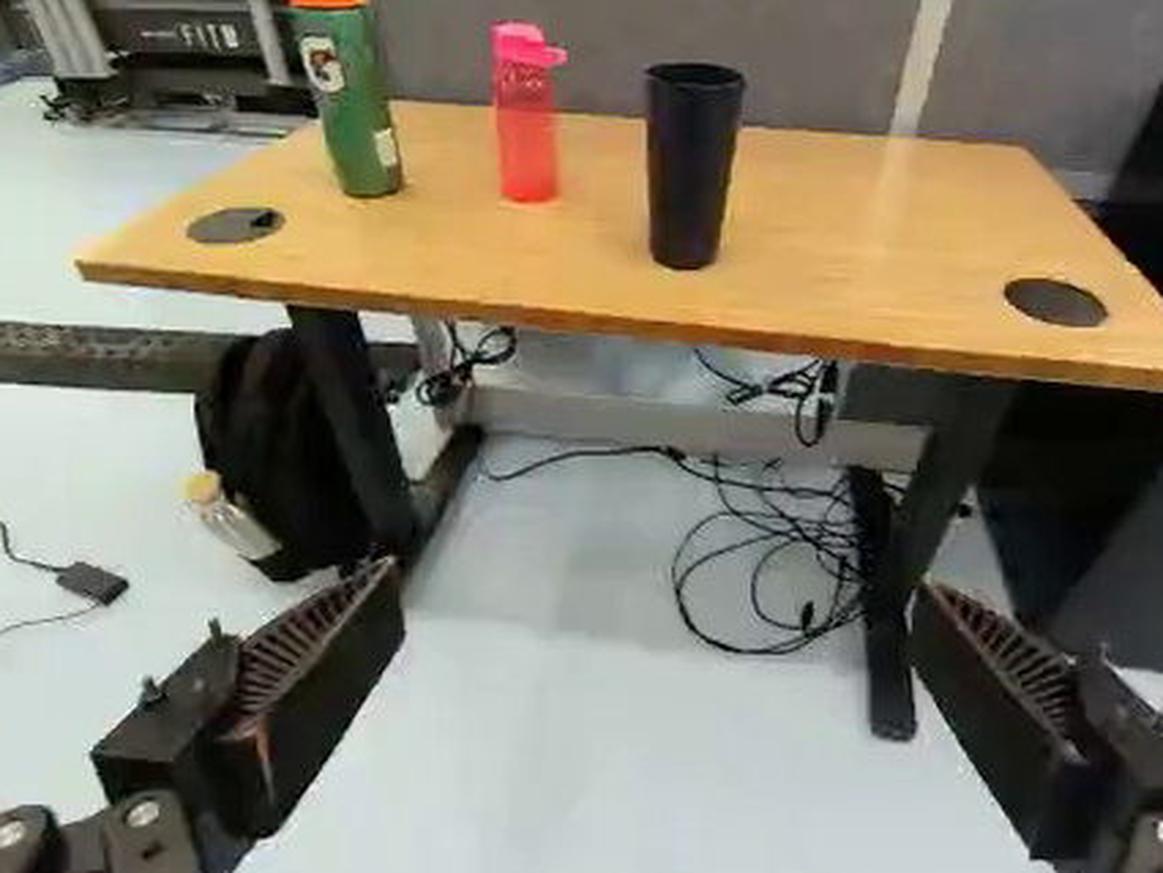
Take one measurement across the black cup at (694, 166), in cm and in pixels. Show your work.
True size: about 7.3 cm
Edges: (648, 166), (730, 166)
Size in pixels = 730 - 648 = 82 px
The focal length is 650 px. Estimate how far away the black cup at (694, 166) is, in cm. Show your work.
Depth = focal length * true size / size in pixels = 650 * 7.3 / 82 = 57.9 cm
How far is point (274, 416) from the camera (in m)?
1.043
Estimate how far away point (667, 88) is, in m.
0.531
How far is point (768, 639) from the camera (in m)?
1.121
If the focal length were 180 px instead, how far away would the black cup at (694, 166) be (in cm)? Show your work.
Depth = focal length * true size / size in pixels = 180 * 7.3 / 82 = 16.0 cm
